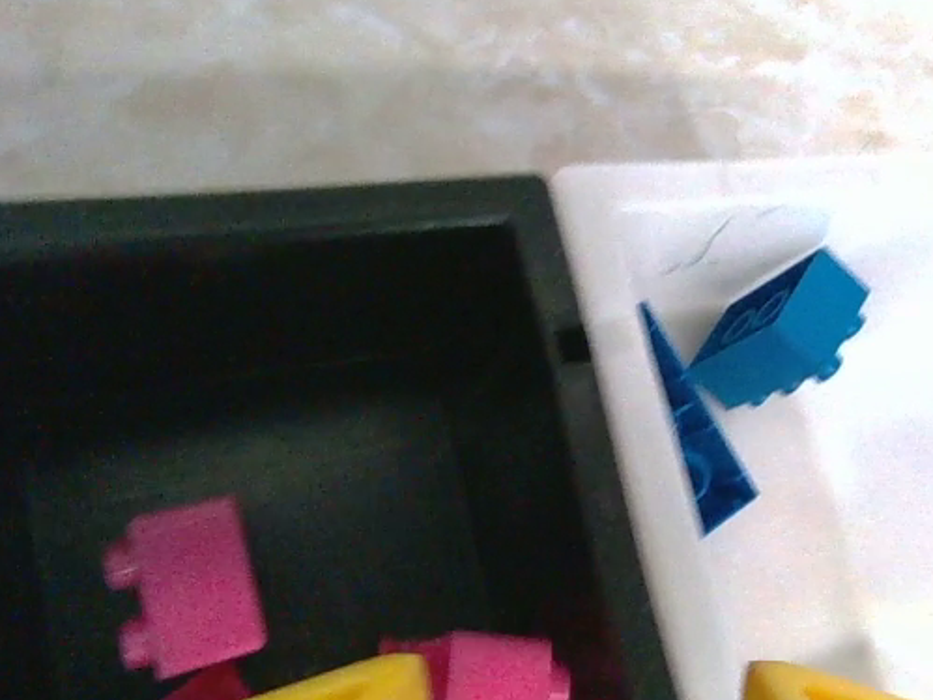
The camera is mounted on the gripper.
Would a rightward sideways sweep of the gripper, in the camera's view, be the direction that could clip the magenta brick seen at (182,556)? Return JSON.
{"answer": "no"}
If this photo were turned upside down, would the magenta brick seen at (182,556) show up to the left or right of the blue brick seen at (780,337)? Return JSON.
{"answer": "right"}
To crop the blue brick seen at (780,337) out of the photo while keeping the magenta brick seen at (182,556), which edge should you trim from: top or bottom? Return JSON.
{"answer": "top"}
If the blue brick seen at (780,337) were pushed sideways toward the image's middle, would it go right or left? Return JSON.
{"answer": "left"}
